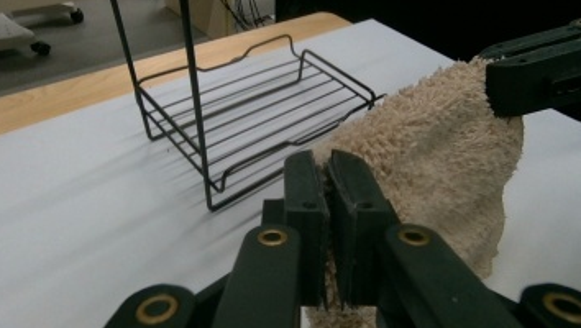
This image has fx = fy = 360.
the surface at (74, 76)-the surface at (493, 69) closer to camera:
The surface at (493, 69)
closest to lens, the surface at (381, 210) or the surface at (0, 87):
The surface at (381, 210)
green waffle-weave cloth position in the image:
Not in frame
